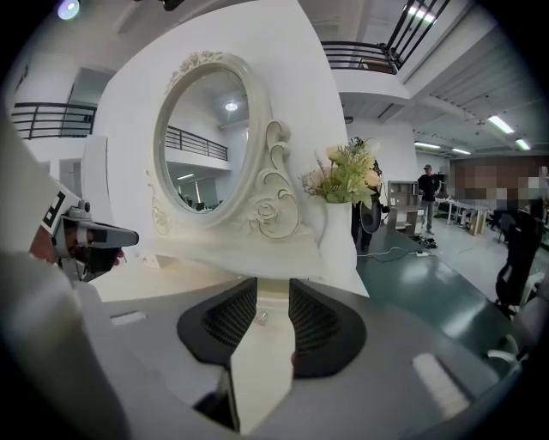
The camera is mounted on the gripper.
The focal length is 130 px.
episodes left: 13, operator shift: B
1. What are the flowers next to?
The ornate mirror frame
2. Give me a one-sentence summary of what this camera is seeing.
A gripper with black ribbed fingers is in front of a cream vanity with an ornate oval mirror, with an open workspace and people in the background.
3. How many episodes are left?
There are 13 episodes left.
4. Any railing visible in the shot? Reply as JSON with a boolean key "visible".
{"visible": true}
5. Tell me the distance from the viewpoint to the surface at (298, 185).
34.6 cm.
